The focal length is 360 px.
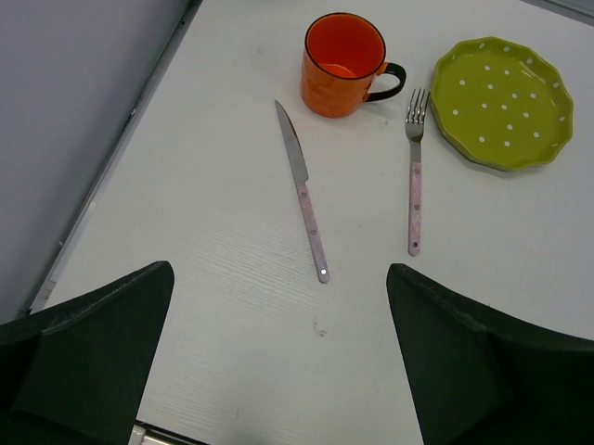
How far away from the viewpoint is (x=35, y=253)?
384mm

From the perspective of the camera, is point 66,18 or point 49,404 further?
point 66,18

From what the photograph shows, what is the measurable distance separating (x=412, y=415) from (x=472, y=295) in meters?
0.149

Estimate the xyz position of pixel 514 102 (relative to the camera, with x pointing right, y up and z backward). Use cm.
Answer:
(29.3, 16.7, -47.5)

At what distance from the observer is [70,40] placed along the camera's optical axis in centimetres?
33.6

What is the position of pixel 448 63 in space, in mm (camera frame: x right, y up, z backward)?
(206, 219, -476)

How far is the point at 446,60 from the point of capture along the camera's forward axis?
18.48 inches

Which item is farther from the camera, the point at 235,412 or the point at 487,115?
the point at 487,115

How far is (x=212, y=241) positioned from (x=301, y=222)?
0.103 metres

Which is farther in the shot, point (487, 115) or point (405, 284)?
point (487, 115)

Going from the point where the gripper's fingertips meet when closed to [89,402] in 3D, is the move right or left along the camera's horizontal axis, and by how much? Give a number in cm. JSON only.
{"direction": "left", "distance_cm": 4.5}

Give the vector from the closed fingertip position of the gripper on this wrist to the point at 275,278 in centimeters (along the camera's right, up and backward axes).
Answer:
(-1.4, -3.8, -25.0)

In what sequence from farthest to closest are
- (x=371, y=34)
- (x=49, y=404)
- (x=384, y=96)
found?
(x=384, y=96) > (x=371, y=34) > (x=49, y=404)

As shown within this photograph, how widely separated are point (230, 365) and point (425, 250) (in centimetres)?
25.2

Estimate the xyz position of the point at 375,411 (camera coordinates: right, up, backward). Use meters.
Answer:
(0.085, -0.189, -0.373)

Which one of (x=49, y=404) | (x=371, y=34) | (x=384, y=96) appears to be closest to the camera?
(x=49, y=404)

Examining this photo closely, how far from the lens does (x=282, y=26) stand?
0.483 meters

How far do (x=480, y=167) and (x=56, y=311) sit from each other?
0.477 m

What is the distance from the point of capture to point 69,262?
0.388 metres

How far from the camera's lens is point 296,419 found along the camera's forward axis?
0.365m

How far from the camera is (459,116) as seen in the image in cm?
46.2

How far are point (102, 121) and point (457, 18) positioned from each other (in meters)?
0.498

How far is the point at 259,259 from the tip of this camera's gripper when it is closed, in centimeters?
25.6

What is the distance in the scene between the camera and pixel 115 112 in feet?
1.437

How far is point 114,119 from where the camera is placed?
0.440 metres

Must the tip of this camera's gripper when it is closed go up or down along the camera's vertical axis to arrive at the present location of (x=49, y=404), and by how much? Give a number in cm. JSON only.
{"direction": "down", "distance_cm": 2.0}

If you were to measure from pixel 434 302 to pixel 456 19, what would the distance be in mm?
553
